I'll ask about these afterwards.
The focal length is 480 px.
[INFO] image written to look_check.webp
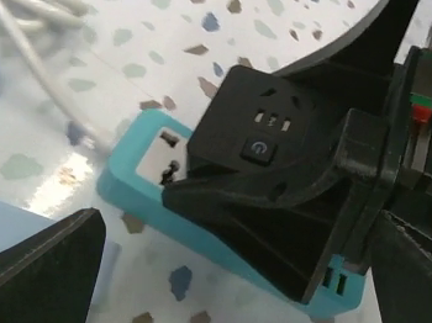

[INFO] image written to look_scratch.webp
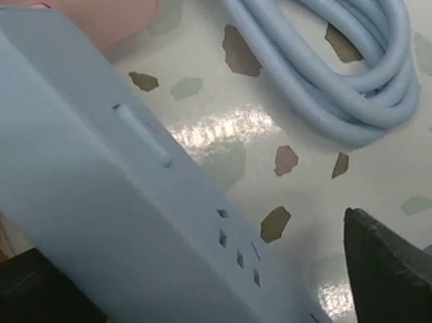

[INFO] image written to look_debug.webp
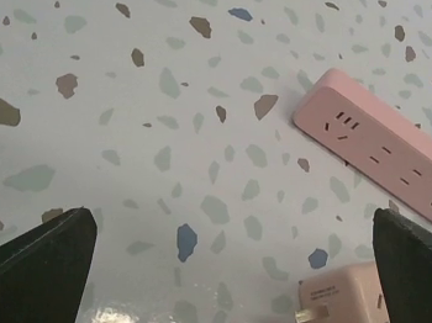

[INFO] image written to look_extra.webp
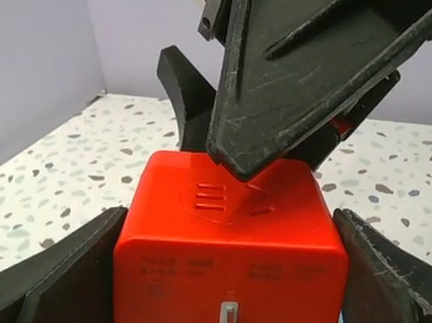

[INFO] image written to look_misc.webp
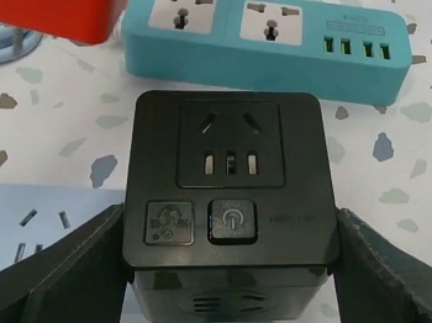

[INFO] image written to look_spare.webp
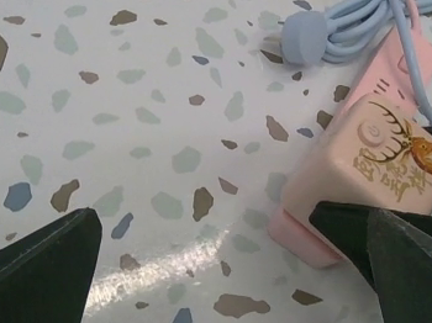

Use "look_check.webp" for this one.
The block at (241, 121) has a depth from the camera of 8 inches.
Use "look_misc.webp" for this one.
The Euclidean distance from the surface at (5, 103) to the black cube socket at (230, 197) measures 7 inches.
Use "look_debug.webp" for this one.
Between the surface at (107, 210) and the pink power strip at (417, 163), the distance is 8 inches.
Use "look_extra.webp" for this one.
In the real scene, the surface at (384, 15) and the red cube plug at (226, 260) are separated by 3 inches, point to point.
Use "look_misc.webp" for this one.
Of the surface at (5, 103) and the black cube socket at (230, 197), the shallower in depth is the black cube socket at (230, 197).
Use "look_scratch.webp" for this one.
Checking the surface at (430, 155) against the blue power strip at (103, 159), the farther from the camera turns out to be the surface at (430, 155).
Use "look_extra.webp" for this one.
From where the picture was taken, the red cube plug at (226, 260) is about 5 inches away.
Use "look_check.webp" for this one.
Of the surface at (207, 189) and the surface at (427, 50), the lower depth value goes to the surface at (427, 50).
